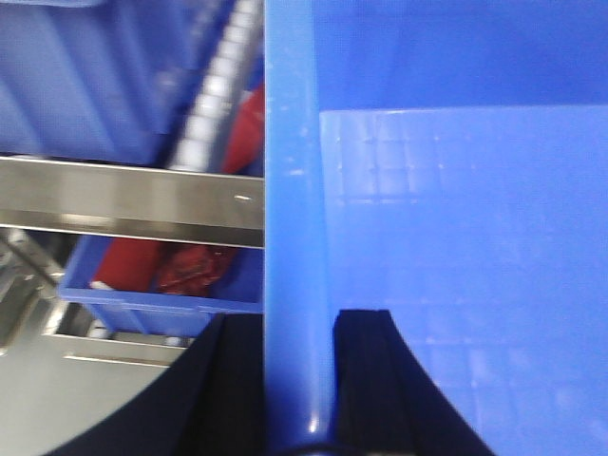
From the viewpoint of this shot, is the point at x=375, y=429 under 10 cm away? yes
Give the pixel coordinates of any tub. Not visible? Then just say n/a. x=162, y=302
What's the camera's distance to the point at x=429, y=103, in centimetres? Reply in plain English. I'd say 32.3 cm.
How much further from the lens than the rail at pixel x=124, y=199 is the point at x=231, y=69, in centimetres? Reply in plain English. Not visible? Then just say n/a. Just about 8.4 cm.
